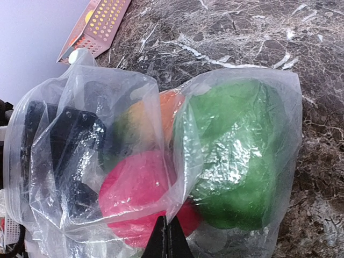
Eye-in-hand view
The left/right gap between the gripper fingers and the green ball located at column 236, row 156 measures 31mm right.
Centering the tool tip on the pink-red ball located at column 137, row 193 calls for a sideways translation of 17mm left.
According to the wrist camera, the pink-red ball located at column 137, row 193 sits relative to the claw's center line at 14mm up.
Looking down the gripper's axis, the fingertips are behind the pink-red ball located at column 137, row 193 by 9mm.
